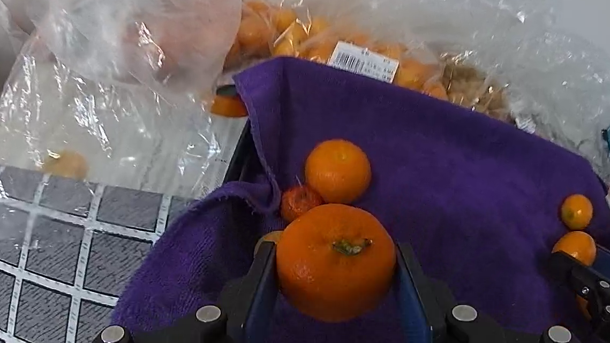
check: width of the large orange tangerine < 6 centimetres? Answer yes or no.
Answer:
yes
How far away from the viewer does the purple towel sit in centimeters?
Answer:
around 24.0 centimetres
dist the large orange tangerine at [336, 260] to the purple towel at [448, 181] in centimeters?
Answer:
around 16.9 centimetres
